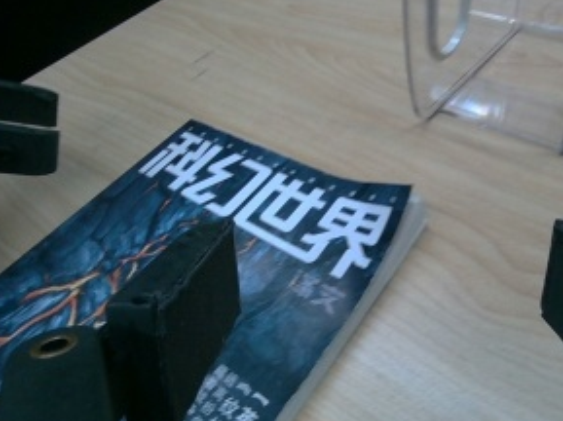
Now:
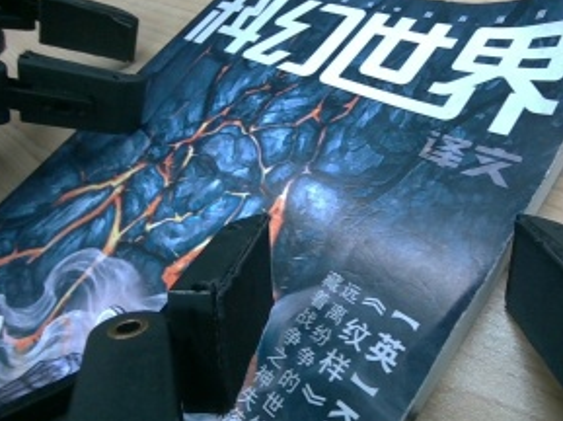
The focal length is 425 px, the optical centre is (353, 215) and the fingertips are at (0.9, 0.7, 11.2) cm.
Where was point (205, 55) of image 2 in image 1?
[153, 188]
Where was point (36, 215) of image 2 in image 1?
[4, 308]
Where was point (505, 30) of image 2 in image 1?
[353, 202]
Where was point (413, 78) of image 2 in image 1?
[293, 229]
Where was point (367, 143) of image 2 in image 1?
[257, 273]
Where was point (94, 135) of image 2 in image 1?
[58, 245]
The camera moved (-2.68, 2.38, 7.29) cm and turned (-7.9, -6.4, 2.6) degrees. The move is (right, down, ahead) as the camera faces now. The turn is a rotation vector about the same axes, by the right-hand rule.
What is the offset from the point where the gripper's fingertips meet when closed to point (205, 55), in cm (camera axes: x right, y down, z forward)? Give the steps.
Same point in image 1: (153, 188)
Lens distortion: small
With the camera's turn undone = (153, 188) rotated by (7.9, 6.4, -2.6) degrees = (203, 139)
Shift in y = 139 - 55 = 84 px
Pixels from centre = 139 - 215 = -76 px
Depth = (focal length * move down - pixels from centre * move ahead) / shift = (425 * 2.38 - (-76) * 7.29) / 84 = (1011.5 - (-554.04)) / 84 = 1565.54 / 84 = 18.6 cm
Right of the camera = (x - centre x) * depth / focal length = (205 - 353) * 18.6 / 425 = -6.5 cm
Down from the camera = (y - centre y) * depth / focal length = (55 - 215) * 18.6 / 425 = -7.0 cm
From the fingertips = (right, down, depth) - fingertips = (-6.5, -7.0, 18.6) - (0.9, 0.7, 11.2) = (-7.4, -7.7, 7.4) cm
Would closing now pinch that exact spot? no
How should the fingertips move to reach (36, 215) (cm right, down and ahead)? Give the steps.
Same point in image 1: (4, 308)
Lens distortion: small
With the camera's turn undone = (4, 308) rotated by (7.9, 6.4, -2.6) degrees = (86, 256)
Shift in x = 86 - 36 = 50 px
Pixels from centre = 86 - 353 = -267 px
Depth = (focal length * move right - pixels from centre * move ahead) / shift = (425 * (-2.68) - (-267) * 7.29) / 50 = (-1139 - (-1946.43)) / 50 = 807.43 / 50 = 16.1 cm
Right of the camera = (x - centre x) * depth / focal length = (36 - 353) * 16.1 / 425 = -12.0 cm
Down from the camera = (y - centre y) * depth / focal length = (215 - 215) * 16.1 / 425 = 0.0 cm
From the fingertips = (right, down, depth) - fingertips = (-12.0, 0.0, 16.1) - (0.9, 0.7, 11.2) = (-12.9, -0.7, 4.9) cm
Would closing now pinch that exact spot? no
